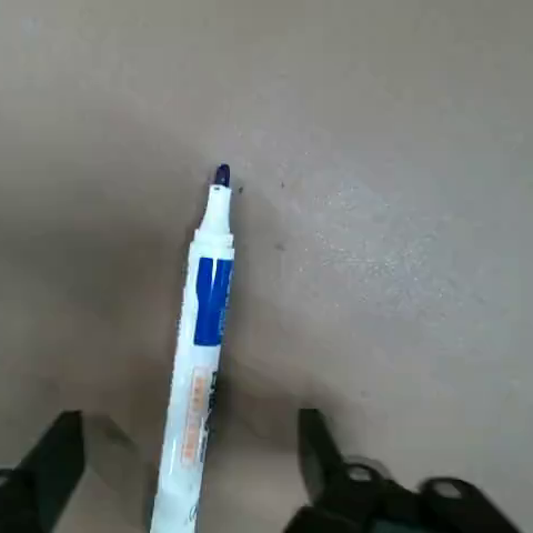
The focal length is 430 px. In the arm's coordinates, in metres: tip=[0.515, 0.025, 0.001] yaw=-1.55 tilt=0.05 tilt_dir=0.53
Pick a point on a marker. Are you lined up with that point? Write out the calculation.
Marker: pixel (199, 366)
Spot straight below the gripper: (194, 419)
Offset right in the image ≈ 0.002 m
Offset up in the image ≈ 0.024 m
Image right, in the arm's axes = (cos(yaw), sin(yaw)) = (cos(-1.55), sin(-1.55)) = (0.021, -1.000)
Image up, in the arm's axes = (-sin(yaw), cos(yaw)) = (1.000, 0.021)
Move = offset right · image right + offset up · image up = 0.002 · (0.021, -1.000) + 0.024 · (1.000, 0.021) = (0.024, -0.001) m
Goal = tip + move = (0.515, 0.025) + (0.024, -0.001) = (0.539, 0.024) m
Distance to move = √(0.024² + (-0.001)²) = 0.024 m
Lined up (within 0.02 m)? 0.024 ≥ 0.02, so no
